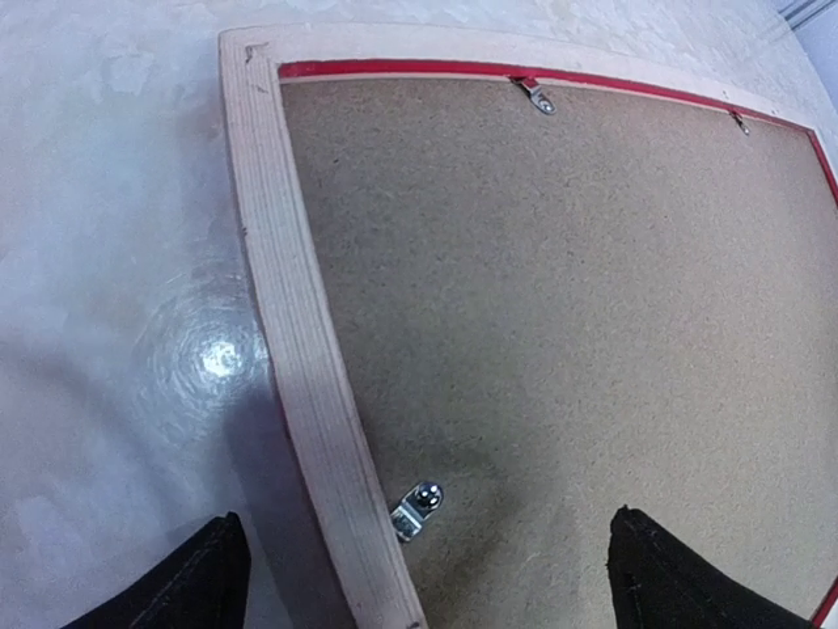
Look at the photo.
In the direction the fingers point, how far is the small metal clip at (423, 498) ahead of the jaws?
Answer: 1.2 cm
